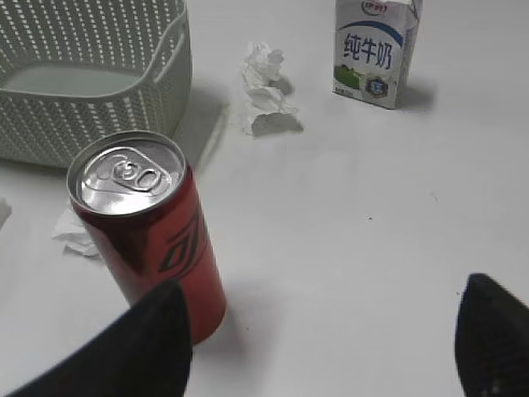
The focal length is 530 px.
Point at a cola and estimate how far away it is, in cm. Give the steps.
Location: (148, 232)
Edges: (107, 266), (201, 209)
Span in the image = √((201 − 107)² + (266 − 209)²) = 110 px
True span ≈ 5.4 cm
Depth = focal length × true span ÷ span in the image = 530 × 5.4 ÷ 110 = 26.0 cm
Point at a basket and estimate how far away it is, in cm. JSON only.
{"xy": [95, 124], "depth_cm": 37.0}
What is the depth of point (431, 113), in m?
0.488
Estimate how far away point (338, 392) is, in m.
0.328
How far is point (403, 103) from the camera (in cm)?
49.8
